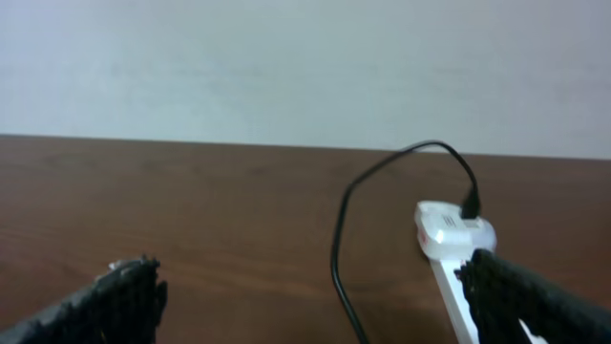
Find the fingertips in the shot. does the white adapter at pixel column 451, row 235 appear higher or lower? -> Higher.
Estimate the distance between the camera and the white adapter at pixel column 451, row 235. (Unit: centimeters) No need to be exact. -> 30 cm.
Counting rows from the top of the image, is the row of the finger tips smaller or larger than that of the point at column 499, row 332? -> Smaller.
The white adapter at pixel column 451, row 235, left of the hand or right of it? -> Right.
